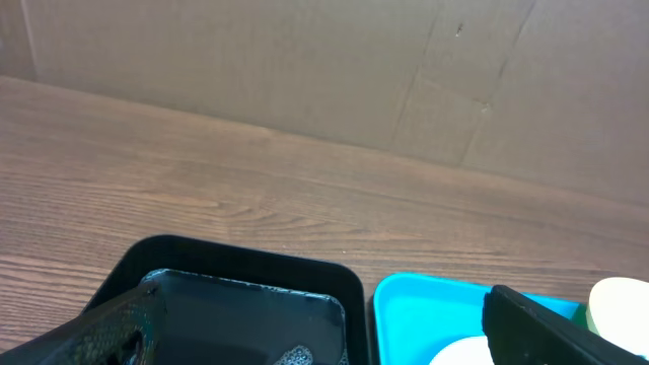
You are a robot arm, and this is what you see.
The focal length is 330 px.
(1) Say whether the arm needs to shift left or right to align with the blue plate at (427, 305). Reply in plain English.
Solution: For alignment with the blue plate at (427, 305), the direction of travel is right.
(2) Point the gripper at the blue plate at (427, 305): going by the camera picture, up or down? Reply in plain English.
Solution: From the wrist cam's viewpoint, getting the tool on the blue plate at (427, 305) means going down.
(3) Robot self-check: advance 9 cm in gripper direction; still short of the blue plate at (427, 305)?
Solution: yes
